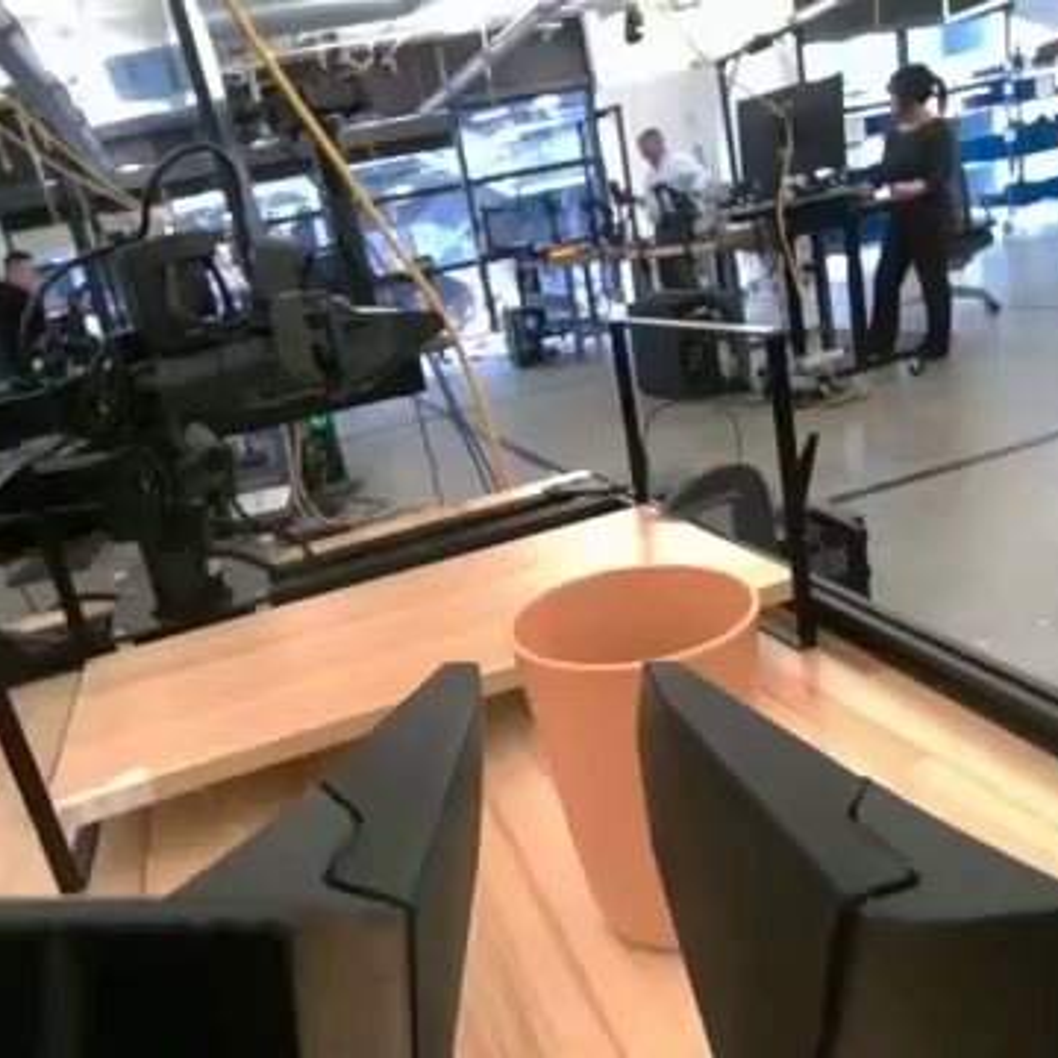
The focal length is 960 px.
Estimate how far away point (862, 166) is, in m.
4.706
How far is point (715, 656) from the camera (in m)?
0.292
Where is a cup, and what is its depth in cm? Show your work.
Position in the image: (624, 618)
Opposite edges: (636, 568), (636, 941)
Apparent size = 941 - 568 = 373 px
Actual size ~ 13.6 cm
Depth = focal length * actual size / apparent size = 960 * 13.6 / 373 = 35.0 cm
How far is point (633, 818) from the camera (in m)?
0.314
